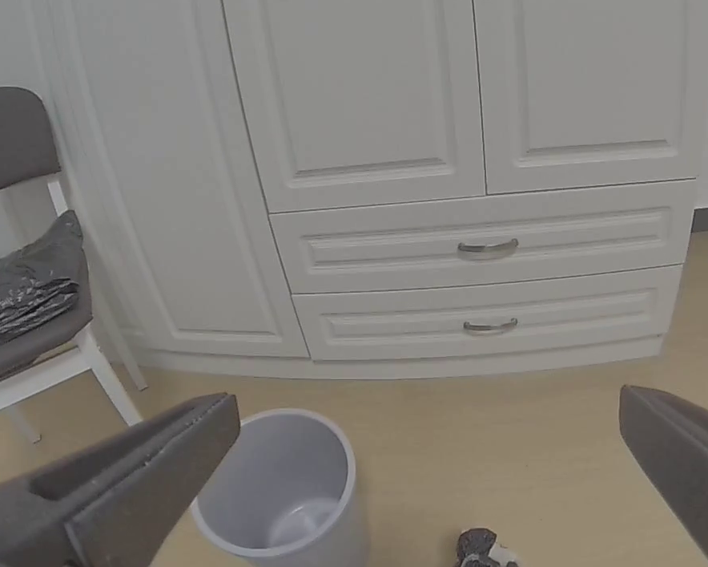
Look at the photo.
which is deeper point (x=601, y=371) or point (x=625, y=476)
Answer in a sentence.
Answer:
Point (x=601, y=371) is the more distant one.
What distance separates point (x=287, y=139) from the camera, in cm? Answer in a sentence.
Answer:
That's 67.9 centimeters.
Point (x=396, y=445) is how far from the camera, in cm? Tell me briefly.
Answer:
Roughly 83.1 centimeters.
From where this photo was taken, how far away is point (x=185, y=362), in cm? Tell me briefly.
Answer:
Around 109.0 centimeters.
